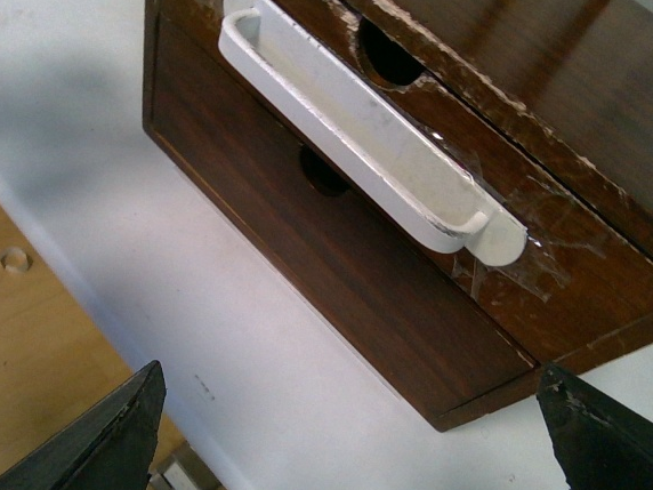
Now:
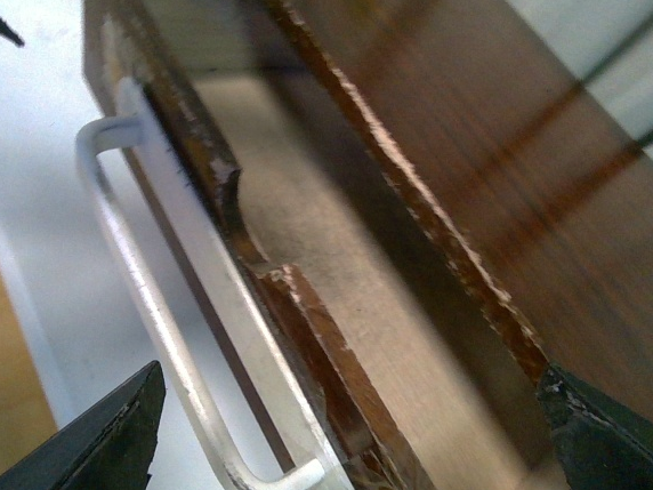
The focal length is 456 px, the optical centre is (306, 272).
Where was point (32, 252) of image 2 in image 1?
[58, 219]
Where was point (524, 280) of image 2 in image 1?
[546, 102]
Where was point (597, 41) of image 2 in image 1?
out of view
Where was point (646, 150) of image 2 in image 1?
out of view
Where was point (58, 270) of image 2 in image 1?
[87, 230]
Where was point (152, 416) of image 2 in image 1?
on the gripper
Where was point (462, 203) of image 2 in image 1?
[474, 45]
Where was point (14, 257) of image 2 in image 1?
[42, 227]
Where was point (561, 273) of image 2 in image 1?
[576, 95]
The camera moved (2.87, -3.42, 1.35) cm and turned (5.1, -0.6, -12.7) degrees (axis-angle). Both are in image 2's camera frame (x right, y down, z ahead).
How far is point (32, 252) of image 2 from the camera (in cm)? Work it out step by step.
Match in image 1: (58, 219)
Lens distortion: small
With the camera's turn undone = (58, 219) rotated by (-5.1, 0.6, 12.7) degrees = (80, 208)
Parallax in x = 80 - 32 = 48 px
Pixels from centre = 80 - 306 = -226 px
Depth = (focal length * move right - pixels from centre * move ahead) / parallax = (456 * 2.87 - (-226) * 1.35) / 48 = (1308.72 - (-305.1)) / 48 = 1613.82 / 48 = 33.6 cm
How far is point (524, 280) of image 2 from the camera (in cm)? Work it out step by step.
Match in image 1: (546, 102)
Lens distortion: small
With the camera's turn undone = (546, 102) rotated by (-5.1, 0.6, 12.7) degrees = (573, 201)
Parallax in y = 201 - 280 = -79 px
Pixels from centre = 201 - 272 = -71 px
Depth = (focal length * move down - pixels from centre * move ahead) / parallax = (456 * (-3.42) - (-71) * 1.35) / (-79) = (-1559.52 - (-95.85)) / (-79) = -1463.67 / (-79) = 18.5 cm
